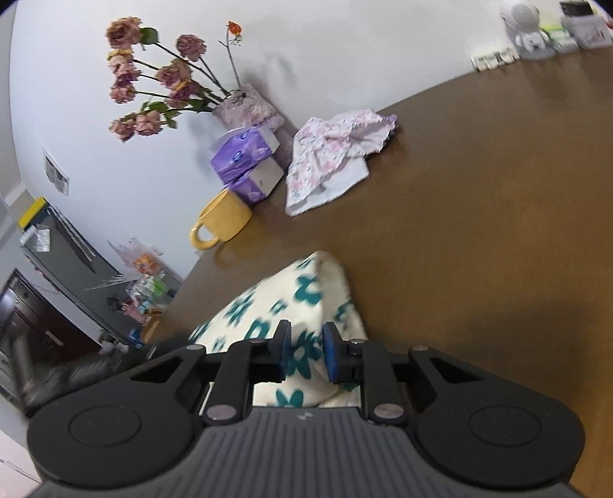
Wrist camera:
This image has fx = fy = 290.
Compute the depth of point [215, 24] in camera coordinates. Use centimetres.
Answer: 53.2 centimeters or so.
Can you tell how far point [441, 186] is from the camera? Use centimetres.
Answer: I'd estimate 26.4 centimeters.
Which is farther from the spot the photo was taken from, point [490, 117] or point [527, 362]?
Answer: My answer is point [490, 117].
i need the depth for point [213, 103]
Use centimetres.
Answer: About 61.4 centimeters from the camera.
Is point [146, 153] out past 200 centimeters from the camera?
Answer: No
Measure the straight-line distance from point [365, 132] to point [215, 24]. Use centimetres.
Answer: Approximately 54.6 centimeters.
